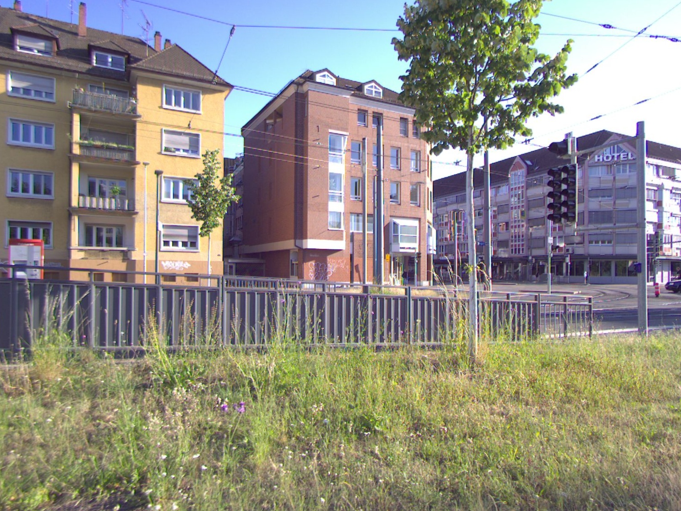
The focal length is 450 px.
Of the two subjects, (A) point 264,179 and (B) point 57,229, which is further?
(A) point 264,179

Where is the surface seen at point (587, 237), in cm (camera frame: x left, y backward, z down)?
(-3738, -6918, -263)

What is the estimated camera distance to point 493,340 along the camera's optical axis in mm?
6681

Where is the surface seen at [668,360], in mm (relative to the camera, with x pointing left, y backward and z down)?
(-4817, -6728, 1480)

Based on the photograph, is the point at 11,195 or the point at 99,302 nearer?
the point at 99,302

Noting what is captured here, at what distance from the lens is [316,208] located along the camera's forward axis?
126ft

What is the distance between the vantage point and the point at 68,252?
28985mm

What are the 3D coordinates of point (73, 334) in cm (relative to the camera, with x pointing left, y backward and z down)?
(278, -460, 78)

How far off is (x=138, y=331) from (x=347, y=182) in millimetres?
37151

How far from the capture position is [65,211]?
31.2m

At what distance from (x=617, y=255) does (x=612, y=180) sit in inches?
392

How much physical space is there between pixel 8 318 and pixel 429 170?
48.4m

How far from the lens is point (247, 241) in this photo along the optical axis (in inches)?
1949

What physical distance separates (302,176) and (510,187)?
160 ft

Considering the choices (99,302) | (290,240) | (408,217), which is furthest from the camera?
(408,217)

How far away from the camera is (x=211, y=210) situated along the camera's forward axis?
1799cm

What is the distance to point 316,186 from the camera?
3858 cm

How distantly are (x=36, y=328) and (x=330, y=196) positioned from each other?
37.2 meters

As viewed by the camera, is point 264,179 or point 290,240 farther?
point 264,179

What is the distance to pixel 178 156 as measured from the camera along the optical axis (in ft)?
107

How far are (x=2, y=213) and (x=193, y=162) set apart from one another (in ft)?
42.3

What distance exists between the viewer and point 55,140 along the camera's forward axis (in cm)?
3104

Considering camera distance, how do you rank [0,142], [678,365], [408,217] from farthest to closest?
[408,217] > [0,142] > [678,365]
